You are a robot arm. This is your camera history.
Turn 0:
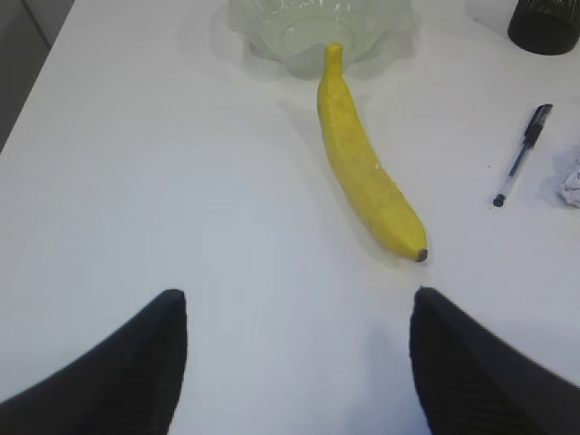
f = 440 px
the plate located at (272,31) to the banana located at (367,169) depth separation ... 17 centimetres
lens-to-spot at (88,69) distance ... 54 centimetres
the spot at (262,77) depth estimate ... 52 centimetres
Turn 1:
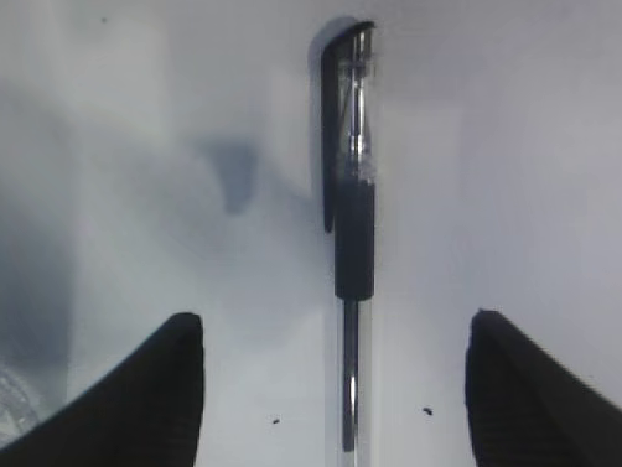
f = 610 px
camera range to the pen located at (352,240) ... 15 centimetres
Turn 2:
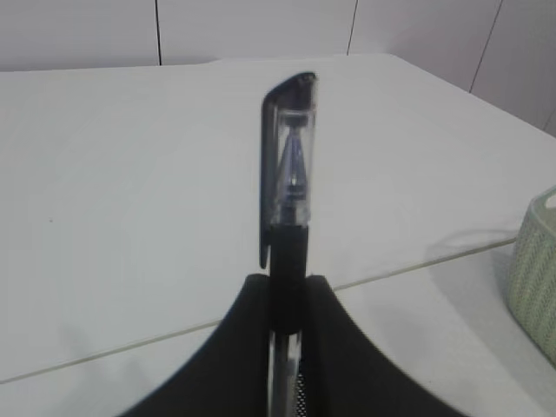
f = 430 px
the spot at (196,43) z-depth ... 79 centimetres
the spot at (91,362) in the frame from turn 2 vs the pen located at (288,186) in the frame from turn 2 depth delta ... 18 centimetres
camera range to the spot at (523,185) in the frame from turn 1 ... 15 centimetres
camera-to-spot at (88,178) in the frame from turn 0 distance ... 44 centimetres
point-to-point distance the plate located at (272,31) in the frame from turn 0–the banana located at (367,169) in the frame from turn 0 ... 27 centimetres
